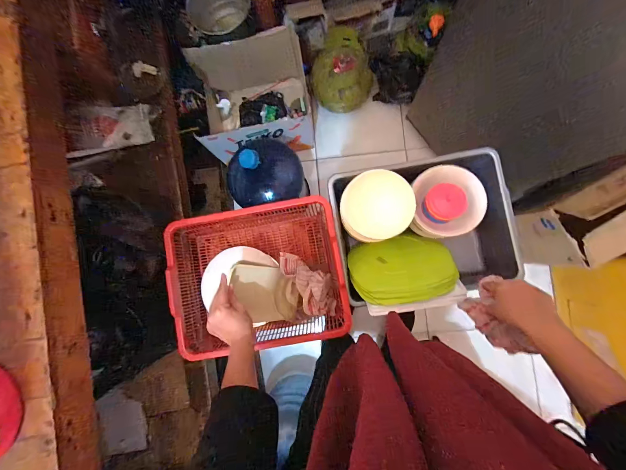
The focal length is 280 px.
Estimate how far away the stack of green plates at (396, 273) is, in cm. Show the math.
Edges: (350, 282), (453, 258)
Physical size ≈ 23.5 cm
Apparent size = √((453 − 350)² + (282 − 258)²) = 106 px
Distance from the camera = focal length × physical size / apparent size = 280 × 23.5 / 106 = 62.1 cm
